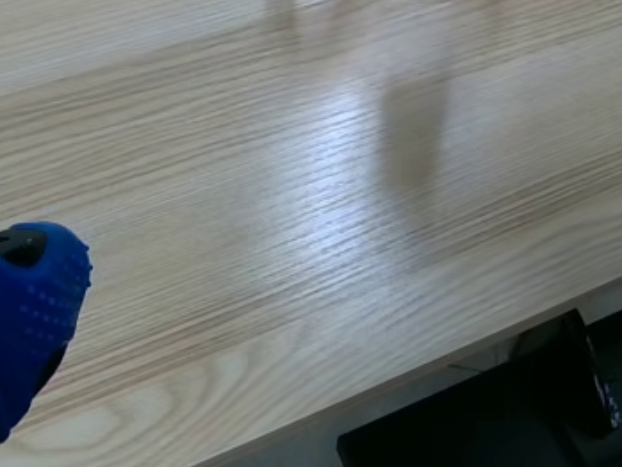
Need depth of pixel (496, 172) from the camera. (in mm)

The range from the camera to pixel (496, 172) is 318 millimetres.

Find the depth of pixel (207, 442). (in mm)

The depth of pixel (207, 442) is 255 millimetres.

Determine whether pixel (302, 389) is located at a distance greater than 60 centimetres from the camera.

No.

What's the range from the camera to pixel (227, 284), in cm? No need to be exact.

Pixel (227, 284) is at a depth of 29 centimetres.

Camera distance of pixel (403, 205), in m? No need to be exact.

Pixel (403, 205) has a depth from the camera of 0.31 metres.

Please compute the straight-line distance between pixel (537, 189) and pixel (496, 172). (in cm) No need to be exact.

The real-world distance between pixel (537, 189) and pixel (496, 172) is approximately 2 centimetres.

